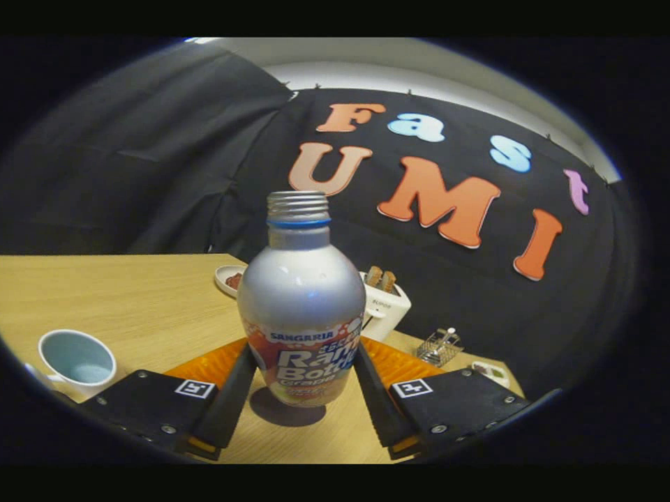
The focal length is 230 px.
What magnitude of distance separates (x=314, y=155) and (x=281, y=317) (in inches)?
31.94

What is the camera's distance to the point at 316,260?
0.094 meters

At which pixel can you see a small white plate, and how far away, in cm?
(229,279), 47.3 cm

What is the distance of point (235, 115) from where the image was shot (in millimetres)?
675

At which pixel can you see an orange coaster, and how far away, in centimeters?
(202, 366), 8.7 centimeters

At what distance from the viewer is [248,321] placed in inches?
3.64

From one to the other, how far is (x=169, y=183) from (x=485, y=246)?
105.9 centimetres

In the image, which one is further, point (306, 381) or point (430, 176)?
point (430, 176)

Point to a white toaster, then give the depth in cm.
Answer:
[385, 307], 37.8 cm

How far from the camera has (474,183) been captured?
0.597 metres

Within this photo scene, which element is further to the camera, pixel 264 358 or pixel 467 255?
pixel 467 255

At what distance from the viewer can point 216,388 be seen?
6.7 cm

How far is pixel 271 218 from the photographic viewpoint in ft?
0.302

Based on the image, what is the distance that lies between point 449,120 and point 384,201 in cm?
46.1

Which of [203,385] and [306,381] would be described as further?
[306,381]

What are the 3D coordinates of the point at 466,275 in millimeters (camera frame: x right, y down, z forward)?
(403, 77, 608)

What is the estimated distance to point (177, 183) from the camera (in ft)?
2.083

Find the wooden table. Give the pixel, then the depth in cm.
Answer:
(125, 300), 22.7 cm

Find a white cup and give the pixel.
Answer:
(77,362)

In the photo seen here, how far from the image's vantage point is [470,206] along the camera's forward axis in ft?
1.987

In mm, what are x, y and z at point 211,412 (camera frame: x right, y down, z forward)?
(-41, 67, 53)

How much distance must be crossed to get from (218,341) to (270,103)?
3.339ft

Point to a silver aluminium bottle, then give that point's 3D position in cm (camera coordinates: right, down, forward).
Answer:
[299, 293], at (-1.4, 1.9, 8.6)
